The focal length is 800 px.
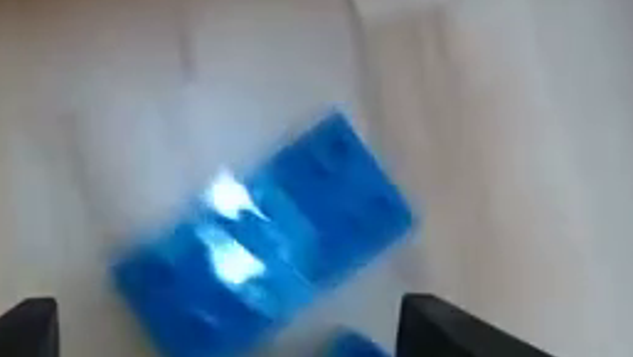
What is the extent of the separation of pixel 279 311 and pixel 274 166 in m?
0.032

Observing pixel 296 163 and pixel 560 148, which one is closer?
pixel 296 163

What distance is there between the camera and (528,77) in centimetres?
21.8

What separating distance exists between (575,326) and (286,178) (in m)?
0.082

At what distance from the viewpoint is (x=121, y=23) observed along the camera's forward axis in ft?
0.649

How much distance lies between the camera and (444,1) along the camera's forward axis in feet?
0.711

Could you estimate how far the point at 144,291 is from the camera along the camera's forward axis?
170mm

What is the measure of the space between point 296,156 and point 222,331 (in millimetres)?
42

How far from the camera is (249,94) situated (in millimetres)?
202

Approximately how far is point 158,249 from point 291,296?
0.031 m

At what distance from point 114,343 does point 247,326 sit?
0.117ft

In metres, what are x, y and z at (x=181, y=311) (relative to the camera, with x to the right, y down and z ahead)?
(-0.029, 0.029, 0.170)

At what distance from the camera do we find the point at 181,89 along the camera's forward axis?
198 millimetres

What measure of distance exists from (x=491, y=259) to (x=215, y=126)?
7.5cm

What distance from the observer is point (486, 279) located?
20.7 centimetres

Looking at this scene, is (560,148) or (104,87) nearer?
(104,87)

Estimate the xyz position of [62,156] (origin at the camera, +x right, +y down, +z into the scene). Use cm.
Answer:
(-6.2, -0.6, 18.9)

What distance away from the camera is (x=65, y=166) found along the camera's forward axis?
0.189 m

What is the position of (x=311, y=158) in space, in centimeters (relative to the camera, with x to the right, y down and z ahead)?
(-0.2, -0.4, 18.2)

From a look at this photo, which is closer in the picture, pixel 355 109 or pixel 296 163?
pixel 296 163

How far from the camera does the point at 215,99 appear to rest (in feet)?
0.656
